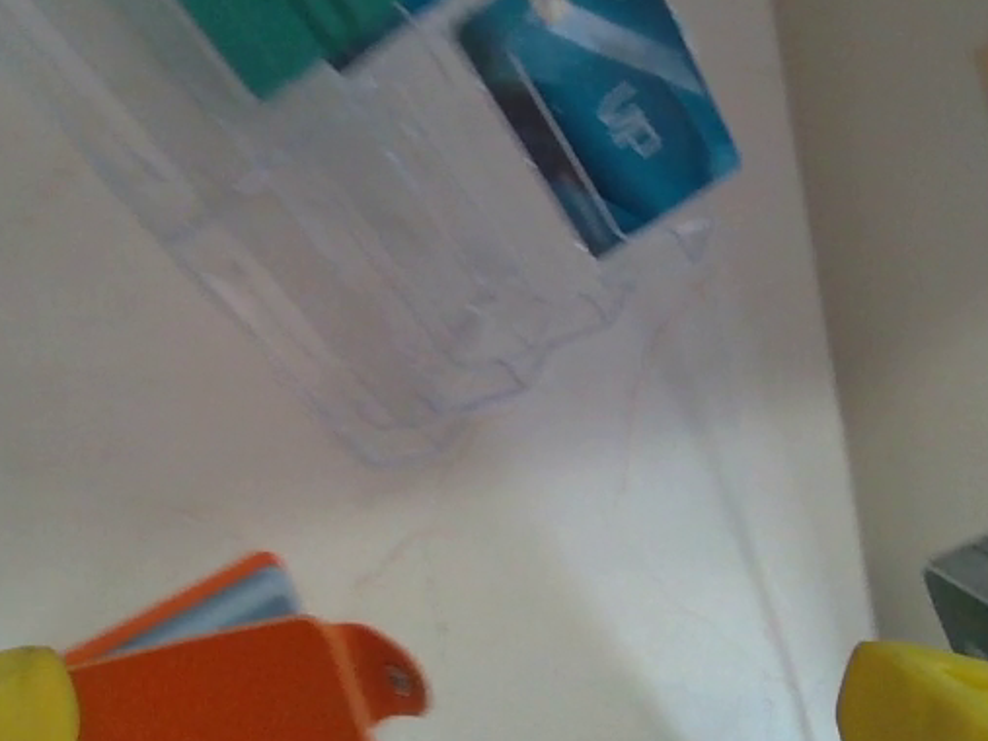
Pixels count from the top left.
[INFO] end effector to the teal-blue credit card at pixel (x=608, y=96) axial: 0.171 m.
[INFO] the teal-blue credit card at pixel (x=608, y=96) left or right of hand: Right.
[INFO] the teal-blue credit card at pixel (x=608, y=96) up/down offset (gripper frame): Up 0.055 m.
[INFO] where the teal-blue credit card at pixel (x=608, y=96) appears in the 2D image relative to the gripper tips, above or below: Above.
